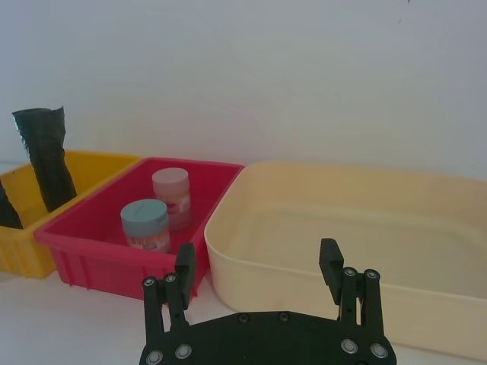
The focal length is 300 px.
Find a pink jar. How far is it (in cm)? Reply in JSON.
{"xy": [170, 182], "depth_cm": 39.8}
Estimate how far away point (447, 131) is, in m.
0.452
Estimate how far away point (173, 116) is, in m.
0.544
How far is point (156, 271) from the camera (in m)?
0.282
